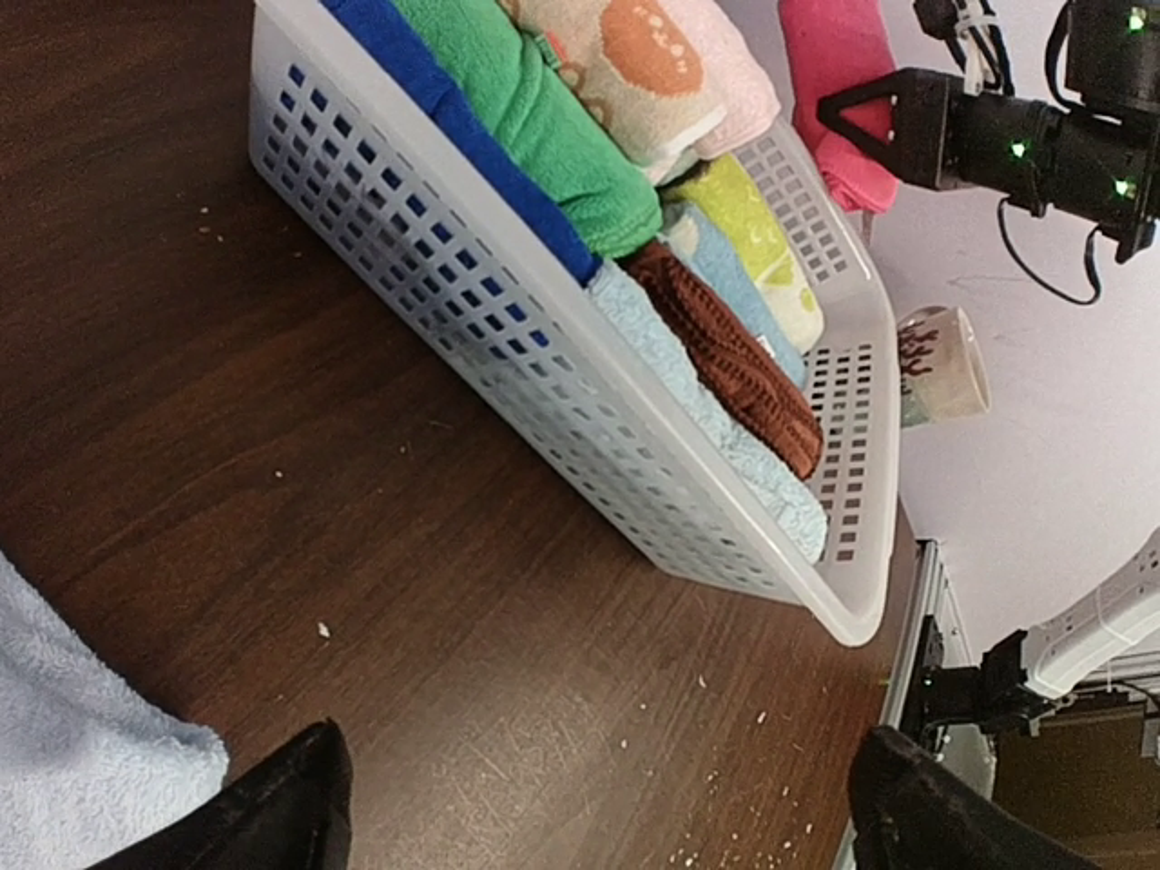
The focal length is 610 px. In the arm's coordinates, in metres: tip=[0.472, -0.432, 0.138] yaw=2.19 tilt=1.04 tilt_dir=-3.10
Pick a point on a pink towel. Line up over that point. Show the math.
Pink towel: pixel (836, 37)
Going straight down, the gripper lands at: (341, 714)
Gap right in the image ≈ 0.156 m
Gap up in the image ≈ 0.368 m
Image right, in the arm's axes = (cos(yaw), sin(yaw)) = (cos(2.19), sin(2.19)) = (-0.580, 0.814)
Image up, in the arm's axes = (-sin(yaw), cos(yaw)) = (-0.814, -0.580)
Move = gap right · image right + gap up · image up = 0.156 · (-0.580, 0.814) + 0.368 · (-0.814, -0.580) = (-0.390, -0.086) m
Target = tip + move = (0.472, -0.432) + (-0.390, -0.086) = (0.082, -0.518) m
Length of the move = √((-0.390)² + (-0.086)²) = 0.399 m
Lined up already (within 0.02 m)? 0.399 ≥ 0.02, so no
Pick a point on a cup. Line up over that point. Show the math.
Cup: pixel (945, 376)
Going straight down, the gripper lands at: (341, 714)
Gap right in the image ≈ 0.374 m
Gap up in the image ≈ 0.231 m
Image right, in the arm's axes = (cos(yaw), sin(yaw)) = (cos(2.19), sin(2.19)) = (-0.580, 0.814)
Image up, in the arm's axes = (-sin(yaw), cos(yaw)) = (-0.814, -0.580)
Move = gap right · image right + gap up · image up = 0.374 · (-0.580, 0.814) + 0.231 · (-0.814, -0.580) = (-0.405, 0.170) m
Target = tip + move = (0.472, -0.432) + (-0.405, 0.170) = (0.067, -0.262) m
Length of the move = √((-0.405)² + 0.170²) = 0.439 m
Lined up already (within 0.02 m)? 0.439 ≥ 0.02, so no
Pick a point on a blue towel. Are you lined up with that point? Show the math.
Blue towel: pixel (691, 234)
Going straight down, the gripper lands at: (341, 714)
Gap right in the image ≈ 0.113 m
Gap up in the image ≈ 0.223 m
Image right, in the arm's axes = (cos(yaw), sin(yaw)) = (cos(2.19), sin(2.19)) = (-0.580, 0.814)
Image up, in the arm's axes = (-sin(yaw), cos(yaw)) = (-0.814, -0.580)
Move = gap right · image right + gap up · image up = 0.113 · (-0.580, 0.814) + 0.223 · (-0.814, -0.580) = (-0.247, -0.037) m
Target = tip + move = (0.472, -0.432) + (-0.247, -0.037) = (0.225, -0.469) m
Length of the move = √((-0.247)² + (-0.037)²) = 0.250 m
Lined up (within 0.02 m)? 0.250 ≥ 0.02, so no
